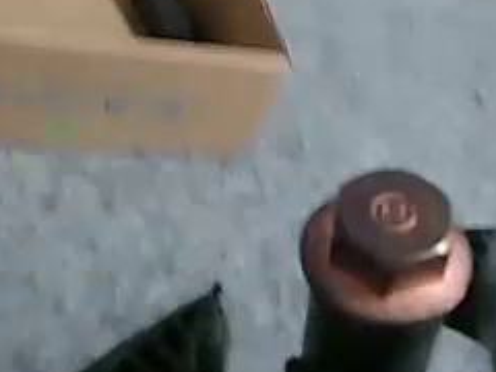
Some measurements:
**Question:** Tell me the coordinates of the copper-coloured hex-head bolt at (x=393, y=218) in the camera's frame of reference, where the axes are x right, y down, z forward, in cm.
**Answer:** (1.4, 0.6, 11.2)

